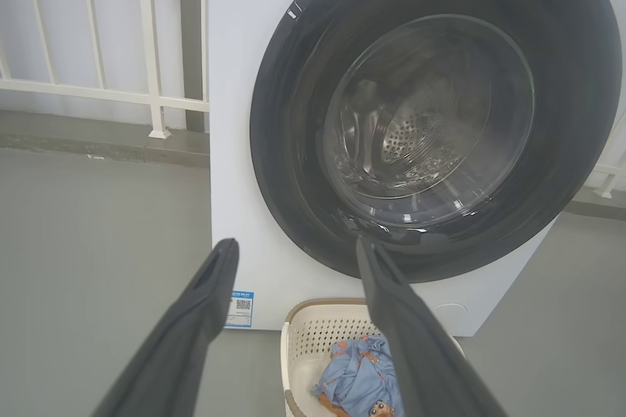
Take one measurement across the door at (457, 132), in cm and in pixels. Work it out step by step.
Real span ≈ 45.1 cm
Opposite edges: (250, 132), (609, 132)
Span in pixels = 609 - 250 = 359 px
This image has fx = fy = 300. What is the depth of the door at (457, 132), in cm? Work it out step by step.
Depth = focal length · real span / span in pixels = 300 · 45.1 / 359 = 37.7 cm
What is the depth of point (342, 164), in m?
0.454
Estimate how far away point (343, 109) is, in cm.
41.1
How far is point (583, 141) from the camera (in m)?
0.381
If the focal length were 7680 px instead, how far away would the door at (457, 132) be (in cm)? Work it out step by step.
Depth = focal length · real span / span in pixels = 7680 · 45.1 / 359 = 964.8 cm
